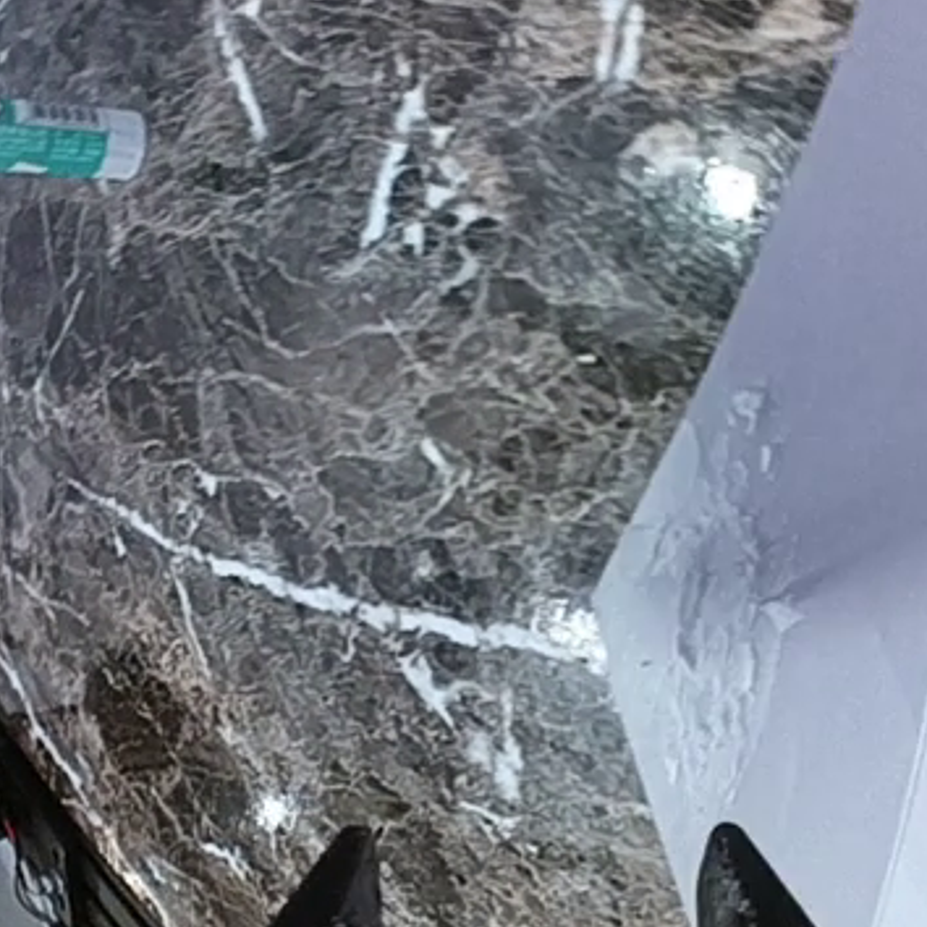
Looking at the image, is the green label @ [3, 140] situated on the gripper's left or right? left
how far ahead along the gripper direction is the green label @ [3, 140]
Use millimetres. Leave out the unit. 178
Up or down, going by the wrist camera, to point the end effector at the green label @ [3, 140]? up
